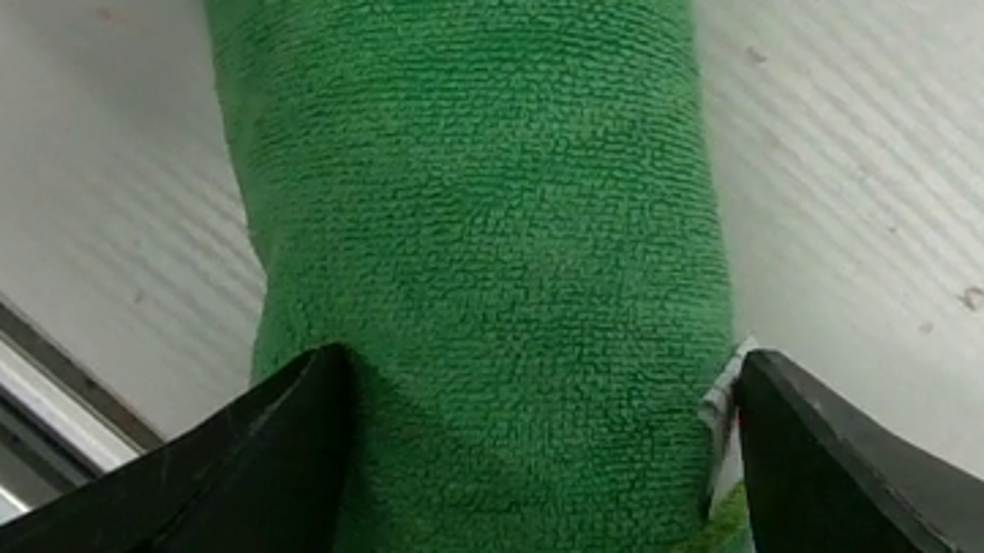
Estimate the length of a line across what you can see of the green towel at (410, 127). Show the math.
True span ≈ 6.7 cm
Edges: (231, 152), (698, 88)
Apparent span = √((698 - 231)² + (152 - 88)²) = 471 px
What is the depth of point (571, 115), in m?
0.14
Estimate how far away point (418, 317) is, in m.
0.14
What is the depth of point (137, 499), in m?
0.09
